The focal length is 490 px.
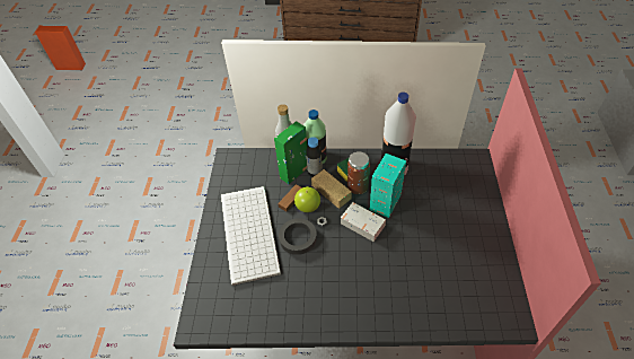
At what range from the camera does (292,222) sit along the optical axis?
142.9 cm

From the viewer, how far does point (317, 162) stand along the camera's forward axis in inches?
59.33

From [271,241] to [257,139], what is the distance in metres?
0.818

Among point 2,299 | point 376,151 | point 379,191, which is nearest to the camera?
point 379,191

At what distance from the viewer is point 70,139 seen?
2.560 meters

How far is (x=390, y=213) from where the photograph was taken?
1459 mm

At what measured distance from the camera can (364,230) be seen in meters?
1.391

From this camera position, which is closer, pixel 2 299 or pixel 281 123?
pixel 281 123

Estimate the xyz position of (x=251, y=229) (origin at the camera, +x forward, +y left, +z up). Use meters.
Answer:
(1.429, 0.186, -0.143)

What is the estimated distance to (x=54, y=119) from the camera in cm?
265.5

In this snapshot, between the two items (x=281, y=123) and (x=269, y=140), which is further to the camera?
(x=269, y=140)

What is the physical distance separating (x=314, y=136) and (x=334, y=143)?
66.8cm

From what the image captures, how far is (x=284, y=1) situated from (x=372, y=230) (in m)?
1.738

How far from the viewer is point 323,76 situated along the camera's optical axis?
184.9cm

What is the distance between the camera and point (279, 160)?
148.7 centimetres

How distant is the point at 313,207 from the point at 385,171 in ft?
0.786

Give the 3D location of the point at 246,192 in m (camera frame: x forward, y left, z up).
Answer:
(1.513, 0.211, -0.039)
